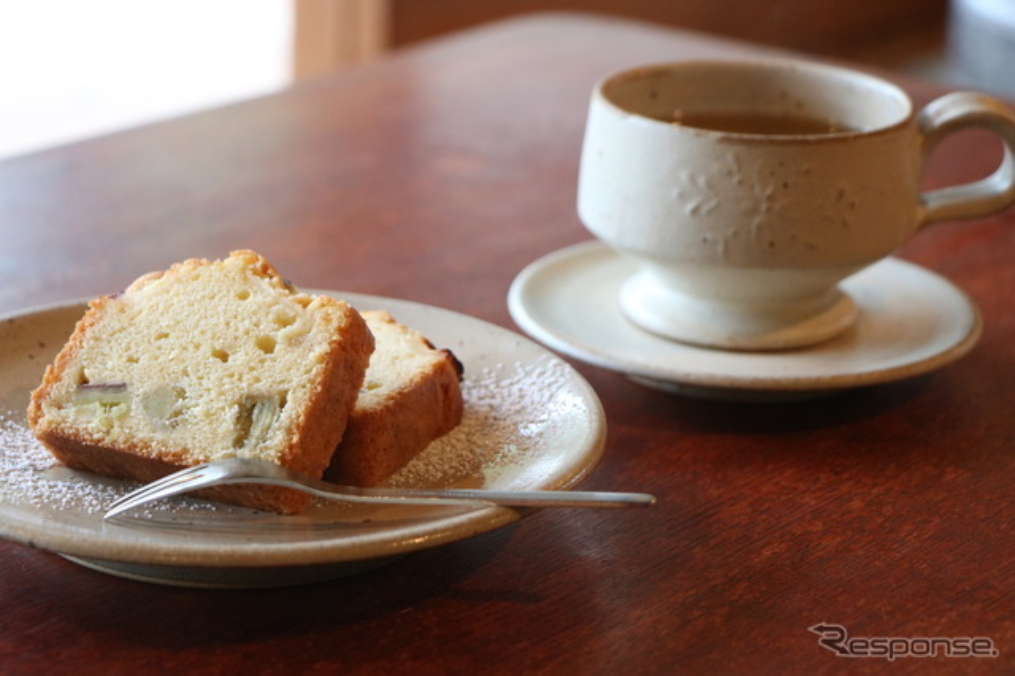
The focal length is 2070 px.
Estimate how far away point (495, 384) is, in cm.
57.0
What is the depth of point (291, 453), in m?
0.50
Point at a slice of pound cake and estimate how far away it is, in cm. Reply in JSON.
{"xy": [206, 378], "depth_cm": 51.8}
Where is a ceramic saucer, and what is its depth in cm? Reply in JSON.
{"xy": [841, 362], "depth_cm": 61.7}
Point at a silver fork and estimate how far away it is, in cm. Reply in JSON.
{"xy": [367, 495], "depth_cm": 50.3}
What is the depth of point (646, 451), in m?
0.58
